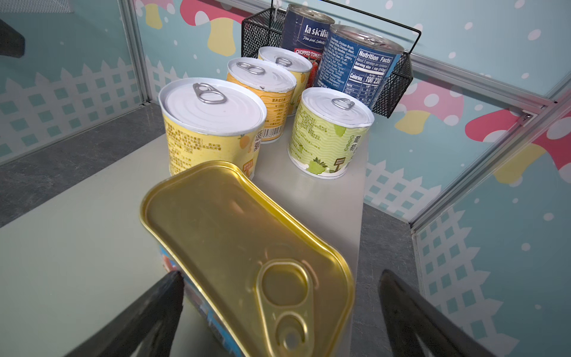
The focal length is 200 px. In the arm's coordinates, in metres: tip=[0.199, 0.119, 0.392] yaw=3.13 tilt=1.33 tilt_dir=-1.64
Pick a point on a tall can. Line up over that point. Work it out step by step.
Tall can: pixel (359, 60)
Spot straight below the gripper: (278, 285)
Offset right in the picture: about 0.071 m
Offset up in the picture: about 0.185 m
Picture right, in the arm's axes = (cos(yaw), sin(yaw)) = (cos(3.13), sin(3.13)) = (-1.000, 0.012)
Picture up, in the arm's axes = (-sin(yaw), cos(yaw)) = (-0.012, -1.000)
Move = offset right * picture right + offset up * picture up = 0.071 * (-1.000, 0.012) + 0.185 * (-0.012, -1.000) = (-0.073, -0.184) m
Goal = tip + move = (0.199, 0.119) + (-0.073, -0.184) = (0.126, -0.065) m
Distance to move = sqrt((-0.073)^2 + (-0.184)^2) = 0.198 m
Lined up before moving (within 0.02 m)? 0.198 >= 0.02, so no
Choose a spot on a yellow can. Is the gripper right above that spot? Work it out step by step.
Yellow can: pixel (264, 77)
Spot straight below the gripper: (278, 285)
Offset right in the picture: about -0.021 m
Offset up in the picture: about 0.182 m
Picture right, in the arm's axes = (cos(yaw), sin(yaw)) = (cos(3.13), sin(3.13)) = (-1.000, 0.012)
Picture up, in the arm's axes = (-sin(yaw), cos(yaw)) = (-0.012, -1.000)
Move = offset right * picture right + offset up * picture up = -0.021 * (-1.000, 0.012) + 0.182 * (-0.012, -1.000) = (0.019, -0.182) m
Goal = tip + move = (0.199, 0.119) + (0.019, -0.182) = (0.218, -0.063) m
Distance to move = sqrt(0.019^2 + (-0.182)^2) = 0.183 m
Lined up (within 0.02 m)? 0.183 >= 0.02, so no
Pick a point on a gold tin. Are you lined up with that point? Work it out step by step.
Gold tin: pixel (213, 212)
Spot straight below the gripper: (278, 285)
Offset right in the picture: about -0.036 m
Offset up in the picture: about 0.022 m
Picture right, in the arm's axes = (cos(yaw), sin(yaw)) = (cos(3.13), sin(3.13)) = (-1.000, 0.012)
Picture up, in the arm's axes = (-sin(yaw), cos(yaw)) = (-0.012, -1.000)
Move = offset right * picture right + offset up * picture up = -0.036 * (-1.000, 0.012) + 0.022 * (-0.012, -1.000) = (0.036, -0.022) m
Goal = tip + move = (0.199, 0.119) + (0.036, -0.022) = (0.235, 0.097) m
Distance to move = sqrt(0.036^2 + (-0.022)^2) = 0.042 m
Lined up (within 0.02 m)? 0.042 >= 0.02, so no
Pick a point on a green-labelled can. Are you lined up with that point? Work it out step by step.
Green-labelled can: pixel (334, 119)
Spot straight below the gripper: (278, 285)
Offset right in the picture: about 0.046 m
Offset up in the picture: about 0.127 m
Picture right, in the arm's axes = (cos(yaw), sin(yaw)) = (cos(3.13), sin(3.13)) = (-1.000, 0.012)
Picture up, in the arm's axes = (-sin(yaw), cos(yaw)) = (-0.012, -1.000)
Move = offset right * picture right + offset up * picture up = 0.046 * (-1.000, 0.012) + 0.127 * (-0.012, -1.000) = (-0.048, -0.126) m
Goal = tip + move = (0.199, 0.119) + (-0.048, -0.126) = (0.151, -0.007) m
Distance to move = sqrt((-0.048)^2 + (-0.126)^2) = 0.135 m
Lined up (within 0.02 m)? 0.135 >= 0.02, so no
